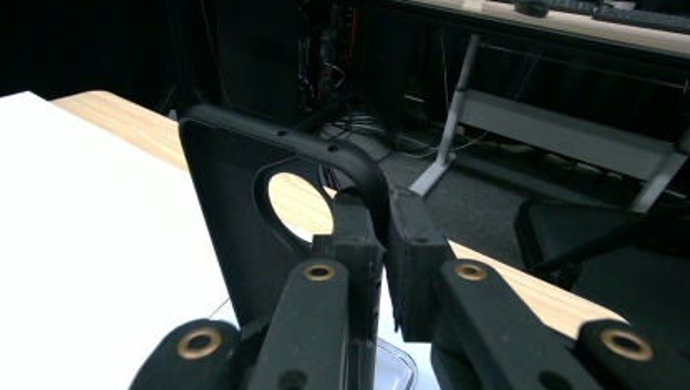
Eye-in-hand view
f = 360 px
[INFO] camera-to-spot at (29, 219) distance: 32 cm
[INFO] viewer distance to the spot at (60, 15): 113 cm
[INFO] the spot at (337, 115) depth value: 200 cm
